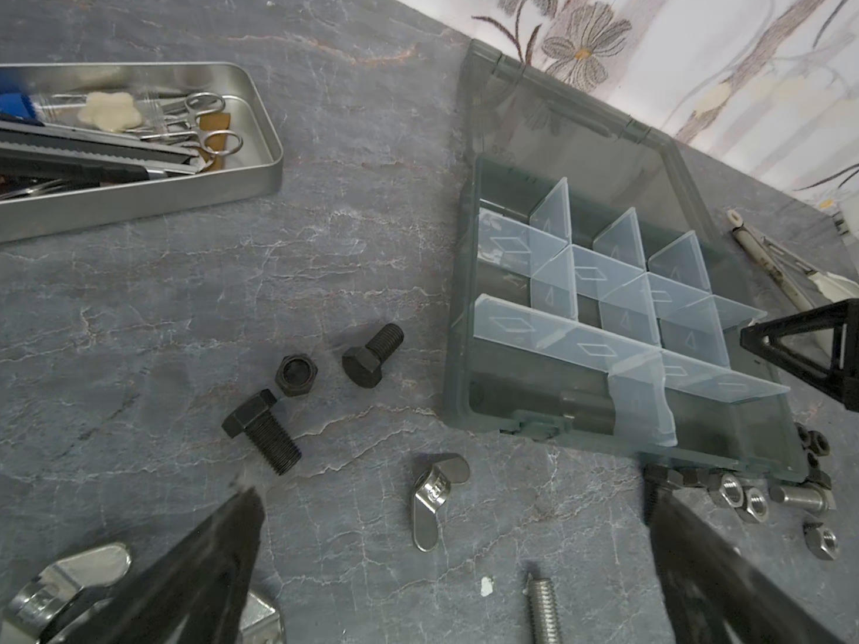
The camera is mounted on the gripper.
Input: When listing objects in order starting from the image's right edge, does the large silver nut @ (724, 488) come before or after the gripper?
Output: Before.
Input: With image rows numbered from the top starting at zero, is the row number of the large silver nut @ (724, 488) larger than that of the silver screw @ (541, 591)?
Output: No.
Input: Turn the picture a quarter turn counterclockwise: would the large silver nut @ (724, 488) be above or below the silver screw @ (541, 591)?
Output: Above.
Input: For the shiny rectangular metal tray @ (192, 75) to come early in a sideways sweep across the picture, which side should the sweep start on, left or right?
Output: Left.
